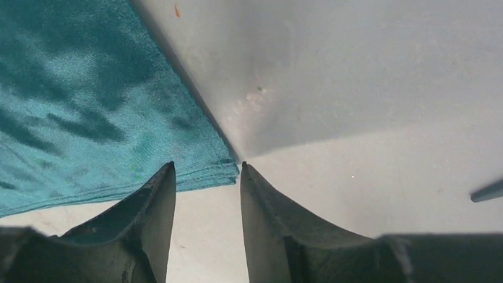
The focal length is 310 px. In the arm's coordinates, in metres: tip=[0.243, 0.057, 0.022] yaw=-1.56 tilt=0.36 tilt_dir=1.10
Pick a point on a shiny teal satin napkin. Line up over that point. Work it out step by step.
Shiny teal satin napkin: pixel (51, 111)
Spot straight below the gripper: (214, 154)
Offset right in the image ≈ -0.097 m
Offset up in the image ≈ 0.003 m
Image right, in the arm's axes = (cos(yaw), sin(yaw)) = (cos(-1.56), sin(-1.56)) = (0.011, -1.000)
Image up, in the arm's axes = (-sin(yaw), cos(yaw)) = (1.000, 0.011)
Move = offset right × image right + offset up × image up = -0.097 × (0.011, -1.000) + 0.003 × (1.000, 0.011) = (0.002, 0.097) m
Goal = tip + move = (0.243, 0.057) + (0.002, 0.097) = (0.245, 0.154) m
Distance to move = √(0.002² + 0.097²) = 0.097 m
Lined up before moving (within 0.02 m)? 0.097 ≥ 0.02, so no
